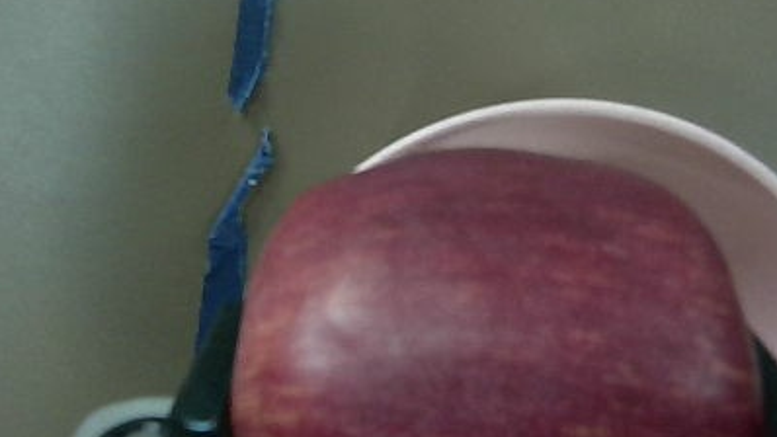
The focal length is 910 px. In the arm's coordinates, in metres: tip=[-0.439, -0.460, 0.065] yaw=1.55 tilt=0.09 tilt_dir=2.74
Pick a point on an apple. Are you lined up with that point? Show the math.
Apple: pixel (496, 365)
Spot straight below the gripper: (470, 346)
Gap right in the image ≈ 0.000 m
Gap up in the image ≈ 0.014 m (measured parallel to the ground, though from here the point appears below the landing spot)
Image right, in the arm's axes = (cos(yaw), sin(yaw)) = (cos(1.55), sin(1.55)) = (0.021, 1.000)
Image up, in the arm's axes = (-sin(yaw), cos(yaw)) = (-1.000, 0.021)
Move = gap right · image right + gap up · image up = 0.000 · (0.021, 1.000) + 0.014 · (-1.000, 0.021) = (-0.014, 0.000) m
Target = tip + move = (-0.439, -0.460) + (-0.014, 0.000) = (-0.453, -0.460) m
Distance to move = √((-0.014)² + 0.000²) = 0.014 m
Lined up (within 0.02 m)? 0.014 < 0.02, so yes
